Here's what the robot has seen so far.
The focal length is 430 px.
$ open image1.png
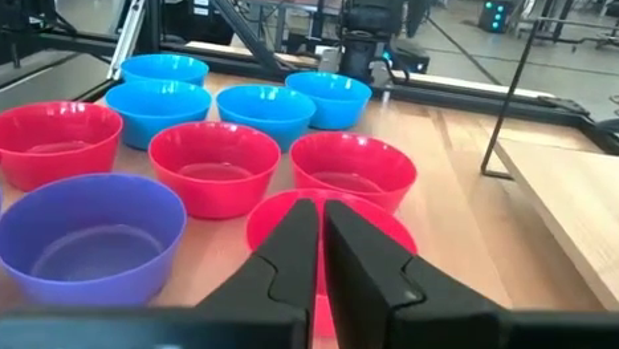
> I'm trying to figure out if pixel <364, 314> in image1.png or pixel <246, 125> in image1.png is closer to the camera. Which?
pixel <364, 314> in image1.png
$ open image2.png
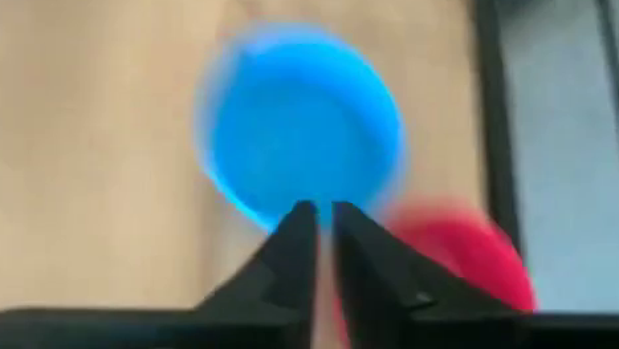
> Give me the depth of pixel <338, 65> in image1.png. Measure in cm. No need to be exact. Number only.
68
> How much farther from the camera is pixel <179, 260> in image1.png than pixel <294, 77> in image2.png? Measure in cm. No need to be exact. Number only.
4
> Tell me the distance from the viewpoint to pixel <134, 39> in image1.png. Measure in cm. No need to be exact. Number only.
62
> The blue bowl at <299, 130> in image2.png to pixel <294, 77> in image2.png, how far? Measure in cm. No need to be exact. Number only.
3
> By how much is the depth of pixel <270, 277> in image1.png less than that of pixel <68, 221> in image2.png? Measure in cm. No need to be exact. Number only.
17
